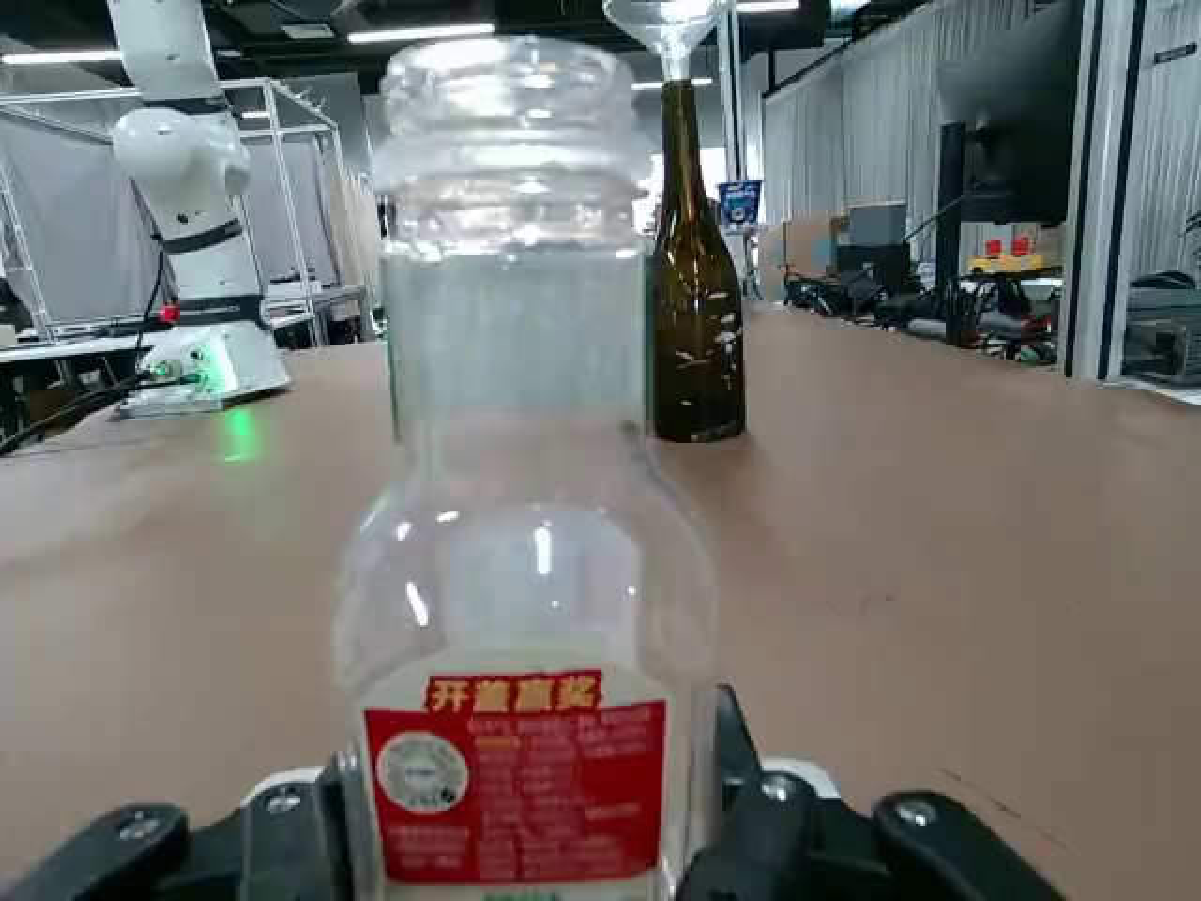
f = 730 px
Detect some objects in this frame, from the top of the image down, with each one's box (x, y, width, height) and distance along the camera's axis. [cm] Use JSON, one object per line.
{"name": "black monitor", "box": [938, 0, 145, 225], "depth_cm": 119.2}
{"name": "dark green wine bottle", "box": [651, 81, 94, 362], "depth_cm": 61.4}
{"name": "gray box", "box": [848, 201, 58, 45], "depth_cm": 153.3}

